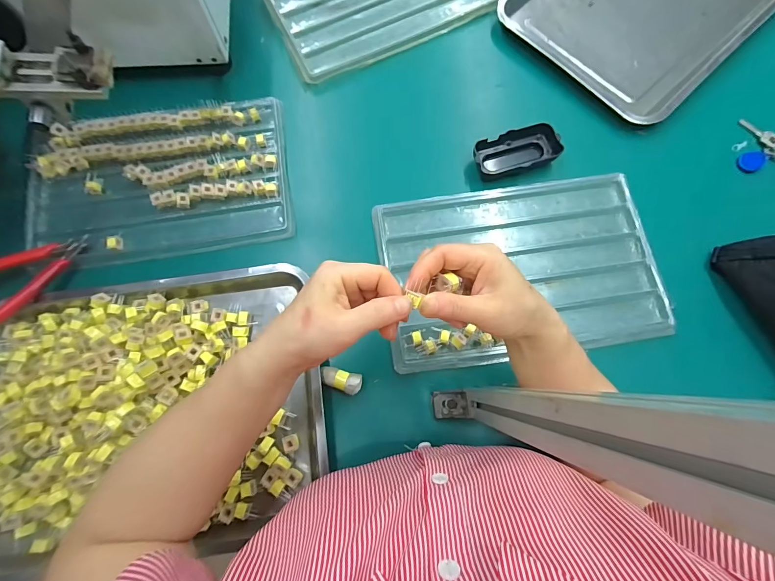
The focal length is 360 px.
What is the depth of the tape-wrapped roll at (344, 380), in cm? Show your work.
Opposite edges: (321, 375), (361, 386)
Actual size ≈ 4.7 cm
Size in the image = √((361 - 321)² + (386 - 375)²) = 41 px
Distance = focal length × actual size / size in the image = 360 × 4.7 / 41 = 41.3 cm
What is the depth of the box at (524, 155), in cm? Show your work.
Opposite edges: (475, 164), (559, 138)
Actual size ≈ 11.5 cm
Size in the image = √((559 - 475)² + (164 - 138)²) = 88 px
Distance = focal length × actual size / size in the image = 360 × 11.5 / 88 = 47.0 cm
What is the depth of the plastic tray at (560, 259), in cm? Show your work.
Opposite edges: (391, 344), (670, 306)
Actual size ≈ 34.6 cm
Size in the image = √((670 - 391)² + (344 - 306)²) = 282 px
Distance = focal length × actual size / size in the image = 360 × 34.6 / 282 = 44.2 cm
